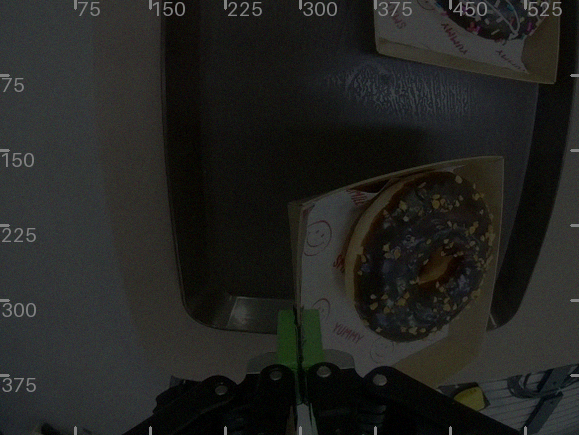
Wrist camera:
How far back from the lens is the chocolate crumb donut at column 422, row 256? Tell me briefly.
Maybe 6 in.

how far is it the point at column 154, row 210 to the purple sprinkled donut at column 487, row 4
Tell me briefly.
Approximately 11 in.

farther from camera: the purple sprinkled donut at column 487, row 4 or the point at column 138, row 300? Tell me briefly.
The point at column 138, row 300 is deeper.

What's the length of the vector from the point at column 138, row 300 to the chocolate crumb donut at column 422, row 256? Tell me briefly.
approx 10 in

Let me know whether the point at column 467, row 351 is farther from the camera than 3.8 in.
Yes.

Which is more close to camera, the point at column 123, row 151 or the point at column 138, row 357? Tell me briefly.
The point at column 123, row 151 is in front.

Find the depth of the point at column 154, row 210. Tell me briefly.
Estimated at 11 in.

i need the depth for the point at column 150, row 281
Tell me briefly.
It's about 12 in away.

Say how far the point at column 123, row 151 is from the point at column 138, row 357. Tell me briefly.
Around 62 in.

